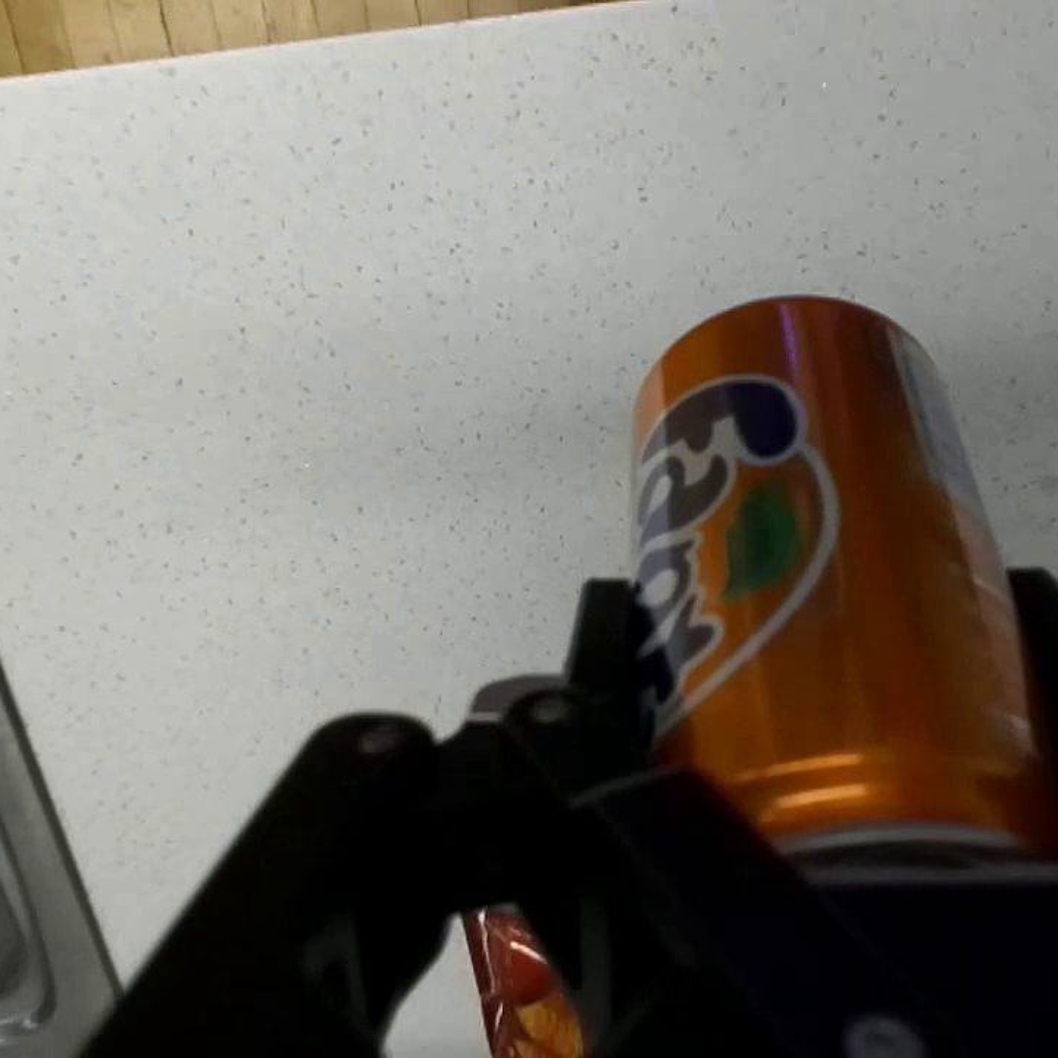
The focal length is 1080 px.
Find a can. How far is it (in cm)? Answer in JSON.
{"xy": [832, 656], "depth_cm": 12.6}
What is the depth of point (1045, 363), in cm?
47.7
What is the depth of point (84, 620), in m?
0.530
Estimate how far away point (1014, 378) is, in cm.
47.9
